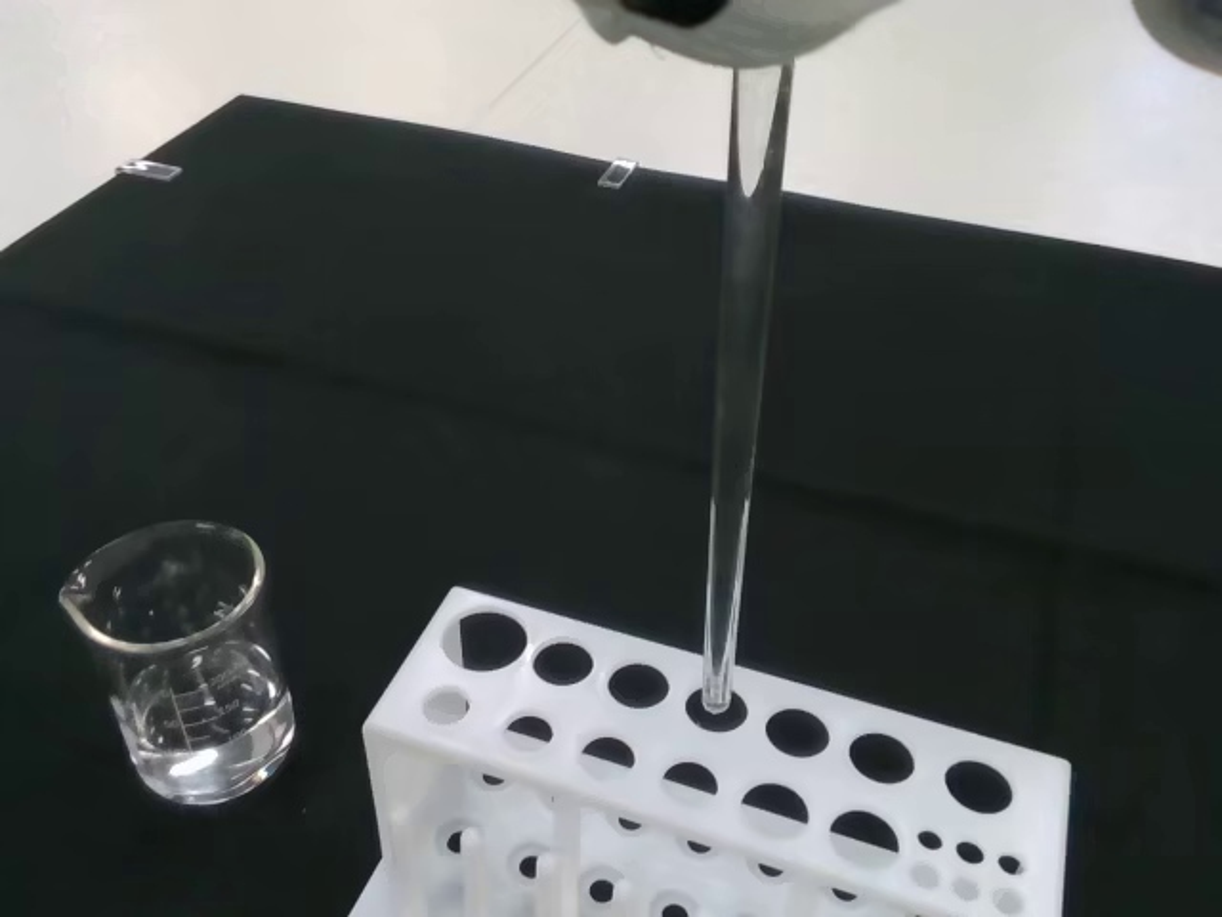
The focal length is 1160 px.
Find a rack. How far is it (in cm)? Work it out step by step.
Location: (596, 717)
Endpoints: (367, 752), (1039, 752)
Size in the image = 1039 - 367 = 672 px
Real size ≈ 22.9 cm
Depth = focal length × real size / size in the image = 1160 × 22.9 / 672 = 39.5 cm
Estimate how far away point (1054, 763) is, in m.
0.39
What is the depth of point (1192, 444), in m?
0.68
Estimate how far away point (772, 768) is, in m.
0.39
